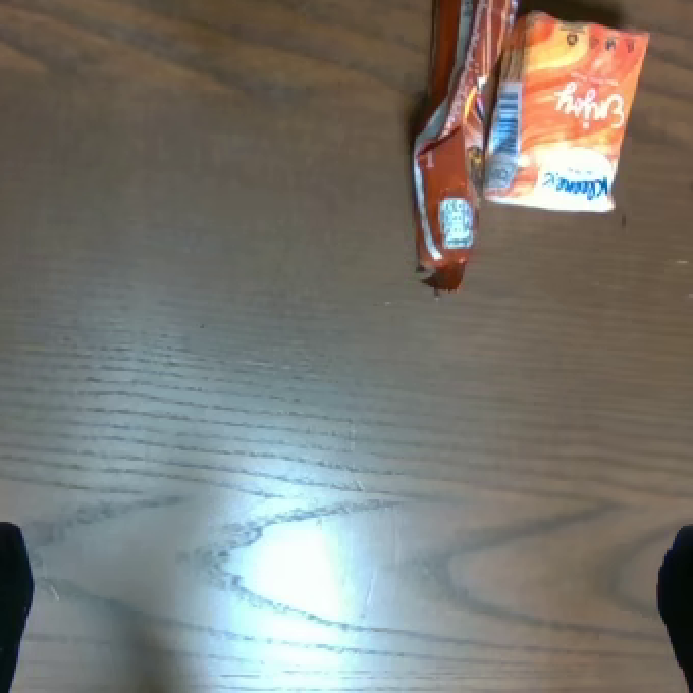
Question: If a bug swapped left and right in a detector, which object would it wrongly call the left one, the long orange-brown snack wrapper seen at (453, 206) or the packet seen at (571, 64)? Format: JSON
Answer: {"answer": "the packet"}

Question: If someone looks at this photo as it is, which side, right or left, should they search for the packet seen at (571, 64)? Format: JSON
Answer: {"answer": "right"}

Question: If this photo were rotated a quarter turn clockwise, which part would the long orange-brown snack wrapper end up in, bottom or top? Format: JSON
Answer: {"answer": "bottom"}

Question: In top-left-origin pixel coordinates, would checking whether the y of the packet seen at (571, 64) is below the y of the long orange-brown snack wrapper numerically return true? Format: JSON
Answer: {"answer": "yes"}

